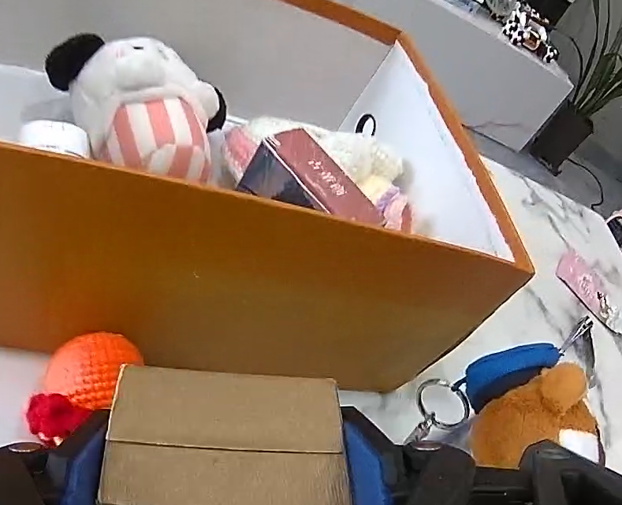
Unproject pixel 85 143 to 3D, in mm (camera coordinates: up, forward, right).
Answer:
(59, 295, -119)

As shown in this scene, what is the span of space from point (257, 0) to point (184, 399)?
295 millimetres

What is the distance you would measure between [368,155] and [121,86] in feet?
0.46

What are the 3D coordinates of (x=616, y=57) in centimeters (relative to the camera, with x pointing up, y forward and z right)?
(66.5, 174.9, 106.4)

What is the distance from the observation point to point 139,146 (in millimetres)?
280

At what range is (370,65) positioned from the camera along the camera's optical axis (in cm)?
40.2

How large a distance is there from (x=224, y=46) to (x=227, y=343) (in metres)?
0.21

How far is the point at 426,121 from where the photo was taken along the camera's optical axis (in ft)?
1.15

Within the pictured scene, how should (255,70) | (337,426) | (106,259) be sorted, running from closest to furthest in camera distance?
(337,426), (106,259), (255,70)

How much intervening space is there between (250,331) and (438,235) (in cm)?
13.0

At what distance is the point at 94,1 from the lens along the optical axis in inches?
12.65

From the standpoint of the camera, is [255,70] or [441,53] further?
[441,53]

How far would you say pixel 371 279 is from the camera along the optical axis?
0.770 feet

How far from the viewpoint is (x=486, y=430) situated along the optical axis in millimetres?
221

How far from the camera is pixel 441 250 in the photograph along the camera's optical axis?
0.753ft

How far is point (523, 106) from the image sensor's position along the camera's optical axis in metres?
1.70

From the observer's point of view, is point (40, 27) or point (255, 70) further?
point (255, 70)

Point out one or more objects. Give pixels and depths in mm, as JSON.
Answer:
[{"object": "gold gift box", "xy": [222, 465], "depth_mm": 113}, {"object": "panda plush", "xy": [139, 94], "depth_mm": 288}, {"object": "red box", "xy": [305, 185], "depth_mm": 226}, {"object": "orange crochet fruit", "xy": [88, 378], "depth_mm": 206}, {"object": "white plush", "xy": [360, 157], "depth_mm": 327}, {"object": "orange storage box", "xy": [84, 244], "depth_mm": 189}]
